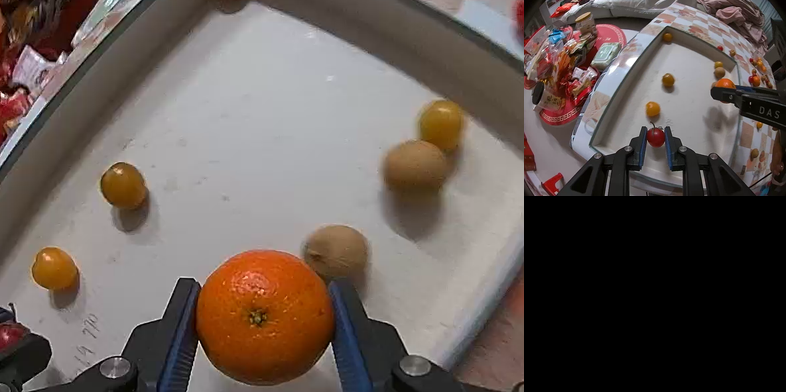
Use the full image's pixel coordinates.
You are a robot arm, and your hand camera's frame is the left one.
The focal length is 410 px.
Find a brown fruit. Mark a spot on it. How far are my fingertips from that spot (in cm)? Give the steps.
Where the fingertips would meet: at (266, 300), depth ≈ 12.9 cm
Brown fruit: at (337, 251), depth ≈ 14.5 cm
Ahead = object depth − fingertip depth = 14.5 − 12.9 = 1.6 cm
Right of the fingertips ≈ 2.6 cm
Down from the fingertips ≈ -1.4 cm
Straight-line distance = √(ahead² + right² + down²) = √(1.6² + 2.6² + (-1.4)²) = 3.4 cm
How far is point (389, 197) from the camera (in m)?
0.168
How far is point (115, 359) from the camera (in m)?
0.079
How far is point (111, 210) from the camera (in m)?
0.196
